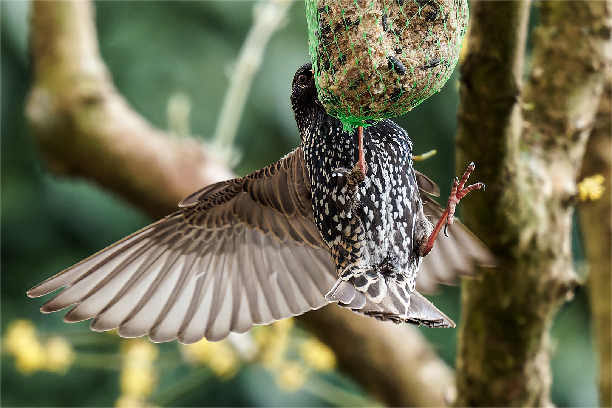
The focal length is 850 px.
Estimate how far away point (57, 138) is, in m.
0.47
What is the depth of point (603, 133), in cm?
40.2
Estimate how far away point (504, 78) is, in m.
0.32
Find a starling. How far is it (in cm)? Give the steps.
Position in the image: (281, 243)
Edge pixels: (42, 309), (461, 188)
Apparent size = √((461 - 42)² + (309 - 188)²) = 436 px
Actual size ≈ 18.5 cm
Depth = focal length × actual size / apparent size = 850 × 18.5 / 436 = 36.1 cm
